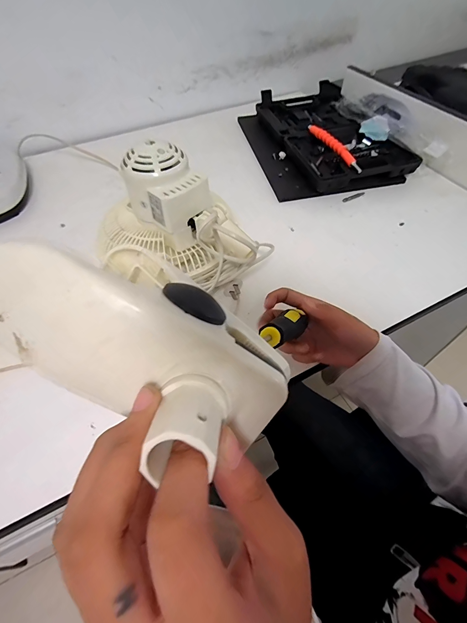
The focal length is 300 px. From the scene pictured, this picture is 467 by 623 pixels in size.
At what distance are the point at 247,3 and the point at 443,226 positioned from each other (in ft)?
2.117

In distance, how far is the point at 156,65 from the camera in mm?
662

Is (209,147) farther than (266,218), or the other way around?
(209,147)

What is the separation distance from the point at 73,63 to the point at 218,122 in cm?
31.0

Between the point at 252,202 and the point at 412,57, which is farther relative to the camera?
the point at 412,57

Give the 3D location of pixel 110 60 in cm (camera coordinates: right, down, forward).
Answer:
(-24.8, -50.6, 61.6)

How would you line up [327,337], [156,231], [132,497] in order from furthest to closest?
[156,231]
[327,337]
[132,497]

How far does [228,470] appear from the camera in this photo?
0.107 metres

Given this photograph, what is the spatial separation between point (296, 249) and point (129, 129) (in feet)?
1.678

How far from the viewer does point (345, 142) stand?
2.063 feet

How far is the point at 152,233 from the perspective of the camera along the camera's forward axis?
41.2 cm

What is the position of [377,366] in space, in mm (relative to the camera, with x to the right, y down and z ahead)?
(160, 60, 338)

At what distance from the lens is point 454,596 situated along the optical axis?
23.2 centimetres

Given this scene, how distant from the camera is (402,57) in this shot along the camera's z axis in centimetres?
97.1

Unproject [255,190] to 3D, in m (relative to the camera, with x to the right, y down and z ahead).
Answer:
(0.040, -0.224, 0.565)

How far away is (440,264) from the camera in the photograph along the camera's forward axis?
486 mm

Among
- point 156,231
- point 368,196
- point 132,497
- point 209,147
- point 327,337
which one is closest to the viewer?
point 132,497

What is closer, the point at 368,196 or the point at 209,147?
the point at 368,196

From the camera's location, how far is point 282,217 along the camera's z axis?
51.4 centimetres

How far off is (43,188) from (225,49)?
0.518 metres

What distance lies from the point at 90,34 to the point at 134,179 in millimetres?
449

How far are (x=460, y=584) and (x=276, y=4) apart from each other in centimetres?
102.4

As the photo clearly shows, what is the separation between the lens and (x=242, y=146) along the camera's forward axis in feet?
2.162
